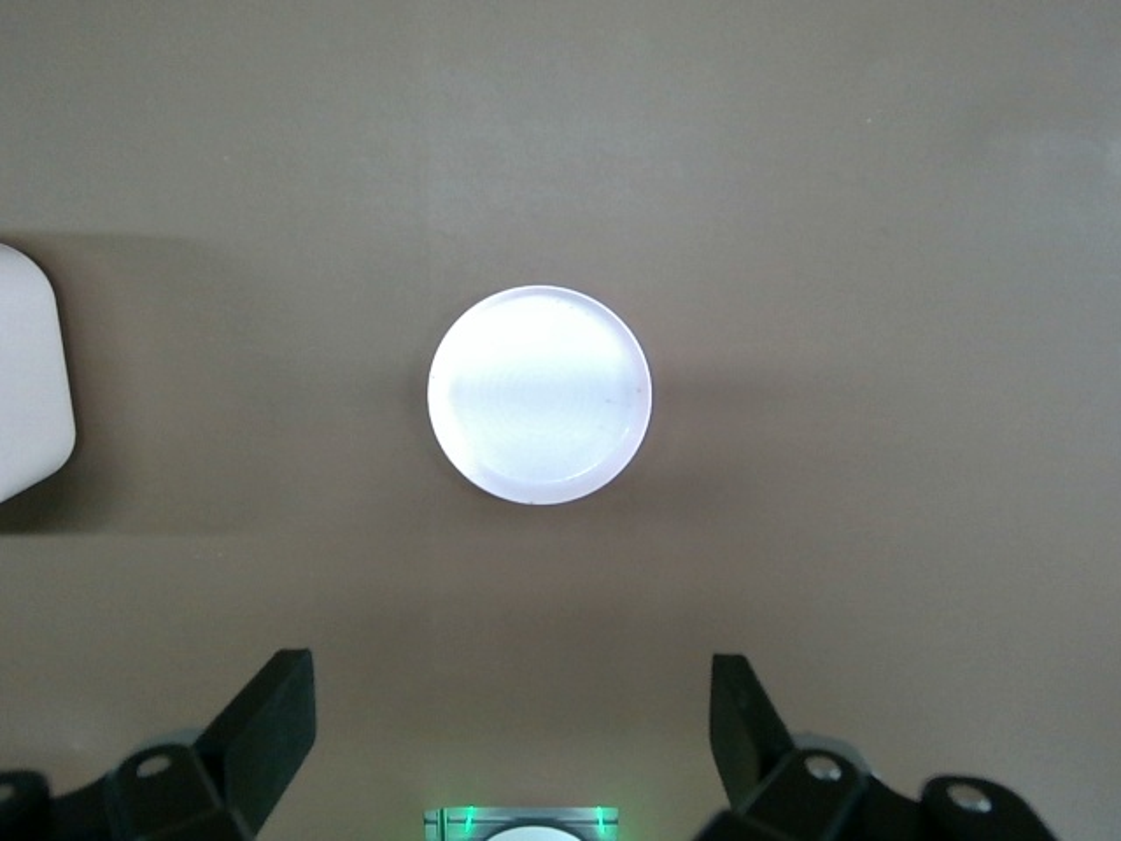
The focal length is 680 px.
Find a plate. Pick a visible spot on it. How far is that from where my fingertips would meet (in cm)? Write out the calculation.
Where the fingertips would meet: at (520, 670), depth ≈ 16.4 cm
Plate: at (538, 377), depth ≈ 57.4 cm
Forward = object depth − fingertip depth = 57.4 − 16.4 = 41.0 cm
Right of the fingertips ≈ -1.2 cm
Down from the fingertips ≈ -9.9 cm
Distance = √(forward² + right² + down²) = √(41.0² + (-1.2)² + (-9.9)²) = 42.2 cm
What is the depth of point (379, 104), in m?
0.522
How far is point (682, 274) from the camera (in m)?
0.557
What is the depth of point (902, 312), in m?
0.566
